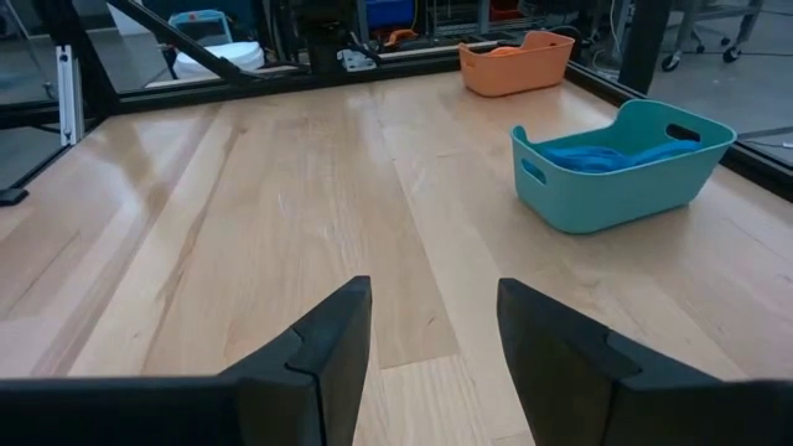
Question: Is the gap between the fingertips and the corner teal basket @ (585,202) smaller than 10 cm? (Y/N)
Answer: N.

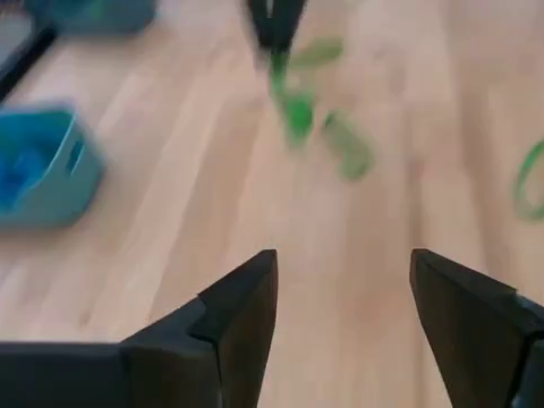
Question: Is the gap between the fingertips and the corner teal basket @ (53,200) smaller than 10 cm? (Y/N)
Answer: N.

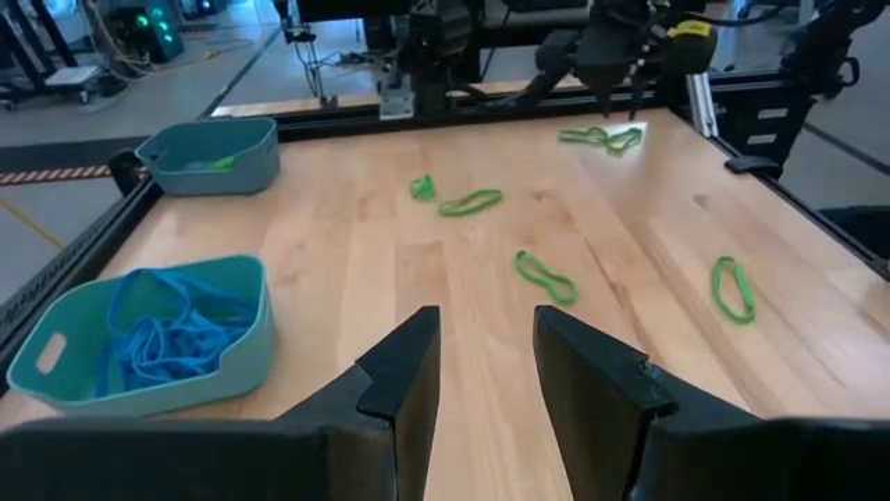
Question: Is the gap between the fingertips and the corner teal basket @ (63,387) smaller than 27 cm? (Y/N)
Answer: N.

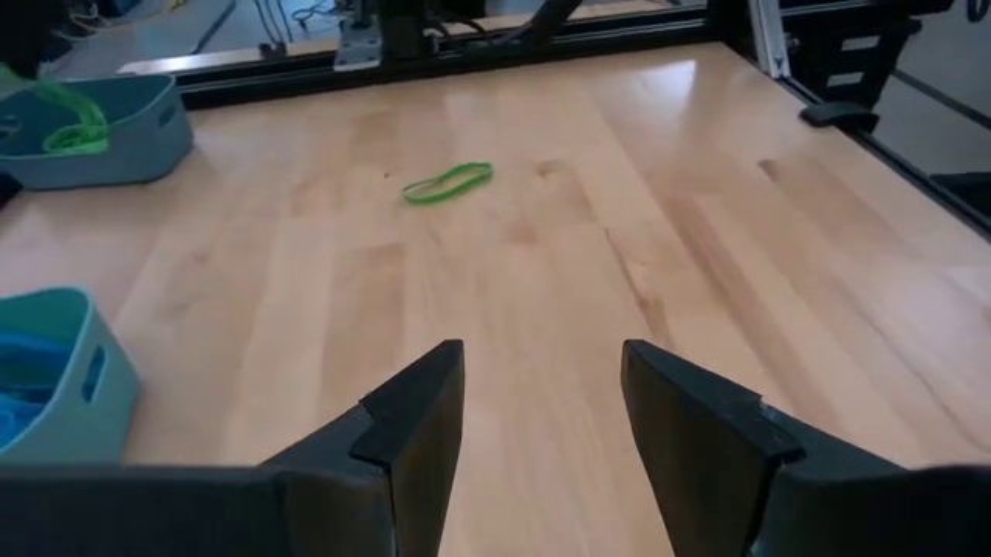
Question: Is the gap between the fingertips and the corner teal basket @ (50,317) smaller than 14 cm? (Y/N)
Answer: N.

